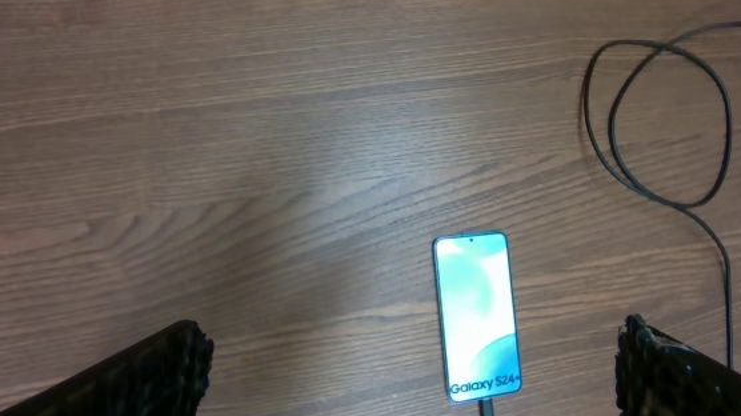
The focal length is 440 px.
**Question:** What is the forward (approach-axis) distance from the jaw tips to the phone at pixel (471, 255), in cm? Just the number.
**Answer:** 28.2

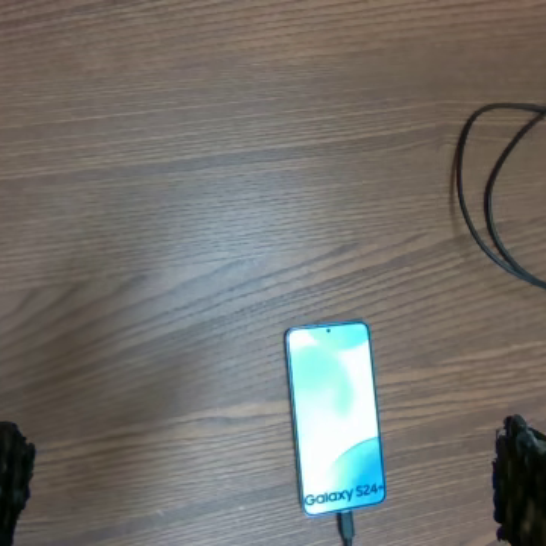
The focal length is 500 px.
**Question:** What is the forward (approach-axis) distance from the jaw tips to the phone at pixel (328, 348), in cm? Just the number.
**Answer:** 28.2

